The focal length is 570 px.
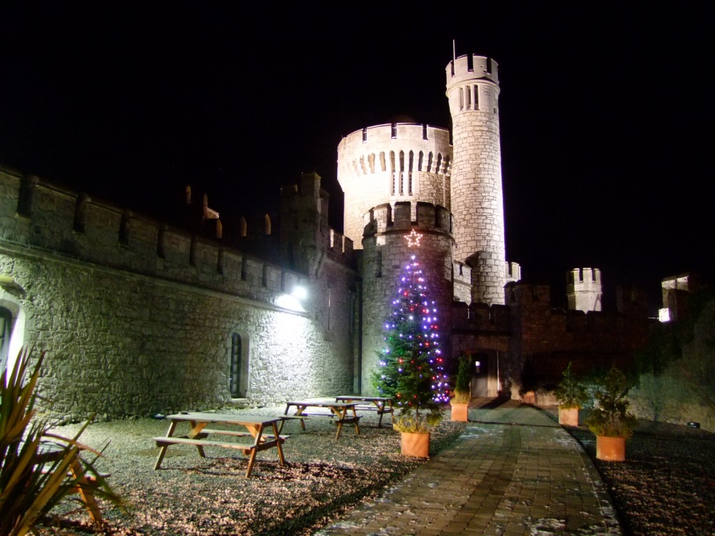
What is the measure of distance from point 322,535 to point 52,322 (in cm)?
699

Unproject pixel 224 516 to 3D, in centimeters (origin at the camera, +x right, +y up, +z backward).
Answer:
(-105, -197, -455)

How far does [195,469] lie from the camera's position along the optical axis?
6371mm

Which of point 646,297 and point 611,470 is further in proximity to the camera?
point 646,297

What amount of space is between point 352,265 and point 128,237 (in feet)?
33.7

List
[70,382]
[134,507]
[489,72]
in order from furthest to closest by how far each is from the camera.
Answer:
[489,72] > [70,382] > [134,507]

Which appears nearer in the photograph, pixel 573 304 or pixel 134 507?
pixel 134 507

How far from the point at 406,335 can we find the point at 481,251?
905 cm

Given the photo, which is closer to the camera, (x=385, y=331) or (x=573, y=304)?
(x=385, y=331)

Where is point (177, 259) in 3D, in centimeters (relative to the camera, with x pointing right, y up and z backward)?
(-383, 17, -1218)

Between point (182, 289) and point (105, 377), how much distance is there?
2.68 m

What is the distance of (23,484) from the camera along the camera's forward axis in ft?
8.33

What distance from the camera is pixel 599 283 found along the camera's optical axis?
108ft

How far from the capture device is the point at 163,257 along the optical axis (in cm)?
1180

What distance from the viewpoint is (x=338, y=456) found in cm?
746

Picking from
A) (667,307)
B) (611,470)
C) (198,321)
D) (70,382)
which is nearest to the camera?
(611,470)

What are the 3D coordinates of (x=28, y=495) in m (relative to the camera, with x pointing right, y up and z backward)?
(-1.43, -0.99, -2.51)

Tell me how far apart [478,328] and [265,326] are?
8.51 metres

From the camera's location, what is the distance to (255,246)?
18453mm

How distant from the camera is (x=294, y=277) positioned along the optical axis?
1659 cm

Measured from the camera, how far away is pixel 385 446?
336 inches

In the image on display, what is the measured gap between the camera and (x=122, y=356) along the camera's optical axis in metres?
10.5

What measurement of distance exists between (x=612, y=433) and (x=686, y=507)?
8.39ft
